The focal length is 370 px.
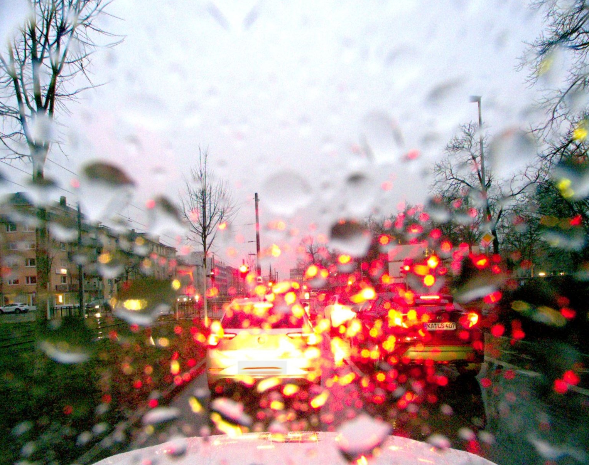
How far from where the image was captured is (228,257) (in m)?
31.6

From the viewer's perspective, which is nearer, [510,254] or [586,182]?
[586,182]

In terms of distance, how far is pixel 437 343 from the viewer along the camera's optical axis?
5912 millimetres

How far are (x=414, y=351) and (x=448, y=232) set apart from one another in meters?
9.99

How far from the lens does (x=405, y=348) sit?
5983 millimetres

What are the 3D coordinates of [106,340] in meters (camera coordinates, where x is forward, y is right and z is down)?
(11.08, -5.85, 3.31)

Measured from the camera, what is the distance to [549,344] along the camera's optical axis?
31.0 feet

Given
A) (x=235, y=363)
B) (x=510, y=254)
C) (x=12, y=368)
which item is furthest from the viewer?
(x=510, y=254)

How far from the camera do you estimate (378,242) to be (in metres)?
79.5

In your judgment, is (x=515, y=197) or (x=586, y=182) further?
(x=515, y=197)

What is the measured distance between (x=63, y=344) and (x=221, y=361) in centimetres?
855

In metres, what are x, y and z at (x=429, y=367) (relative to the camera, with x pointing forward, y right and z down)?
(5.79, 2.16, 2.12)

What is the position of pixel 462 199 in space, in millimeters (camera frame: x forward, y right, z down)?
(14787, 6368, -1174)

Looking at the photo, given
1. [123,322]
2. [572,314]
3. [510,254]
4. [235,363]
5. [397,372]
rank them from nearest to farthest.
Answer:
[235,363] → [397,372] → [572,314] → [510,254] → [123,322]

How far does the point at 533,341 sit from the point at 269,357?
8.66 meters

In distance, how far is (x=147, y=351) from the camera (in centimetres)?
884

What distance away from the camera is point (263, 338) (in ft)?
16.6

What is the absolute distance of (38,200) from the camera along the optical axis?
4.96 m

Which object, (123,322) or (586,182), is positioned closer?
(586,182)

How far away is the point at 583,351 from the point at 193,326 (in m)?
13.0

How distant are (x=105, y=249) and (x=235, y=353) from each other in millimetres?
77146

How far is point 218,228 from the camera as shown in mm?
14708

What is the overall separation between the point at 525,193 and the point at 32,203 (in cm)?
1475
